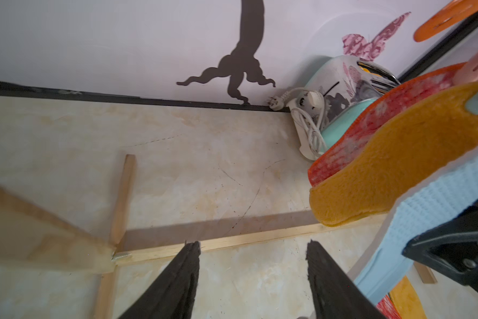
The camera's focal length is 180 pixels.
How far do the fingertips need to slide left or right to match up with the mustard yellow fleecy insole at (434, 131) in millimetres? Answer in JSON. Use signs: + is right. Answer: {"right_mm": 133}
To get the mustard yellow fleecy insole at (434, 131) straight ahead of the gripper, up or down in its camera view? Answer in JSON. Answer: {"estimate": "up"}
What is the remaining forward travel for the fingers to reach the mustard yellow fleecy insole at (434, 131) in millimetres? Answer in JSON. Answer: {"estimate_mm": 59}
